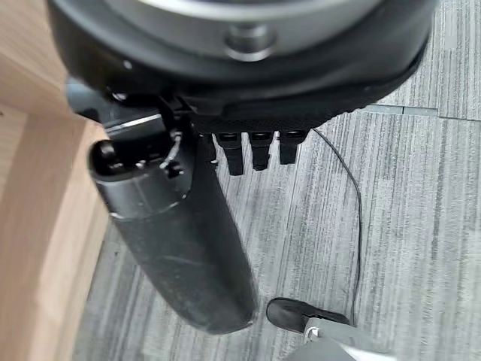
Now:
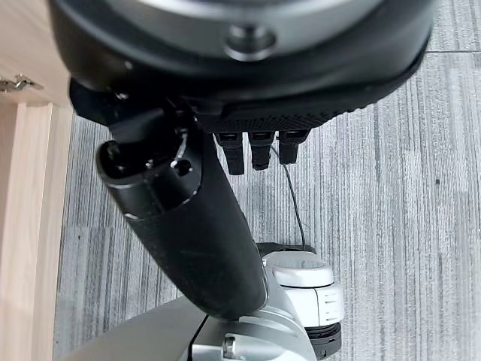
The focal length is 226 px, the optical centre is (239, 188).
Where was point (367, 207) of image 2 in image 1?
[414, 286]
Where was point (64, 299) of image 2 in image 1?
[90, 312]
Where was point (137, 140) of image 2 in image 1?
on the gripper
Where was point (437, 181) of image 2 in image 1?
out of view
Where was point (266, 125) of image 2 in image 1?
on the gripper
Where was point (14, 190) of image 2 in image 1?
[69, 202]
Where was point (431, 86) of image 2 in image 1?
out of view
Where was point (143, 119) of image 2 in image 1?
on the gripper
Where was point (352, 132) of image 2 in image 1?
[411, 200]
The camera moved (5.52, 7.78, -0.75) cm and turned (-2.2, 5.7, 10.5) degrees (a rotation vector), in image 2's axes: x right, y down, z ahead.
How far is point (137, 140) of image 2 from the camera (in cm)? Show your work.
Same point in image 1: it moves with the camera, so can't triangulate
Depth: about 6.0 cm
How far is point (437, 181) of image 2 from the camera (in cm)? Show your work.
Same point in image 1: out of view, so can't triangulate
Depth: about 53.3 cm
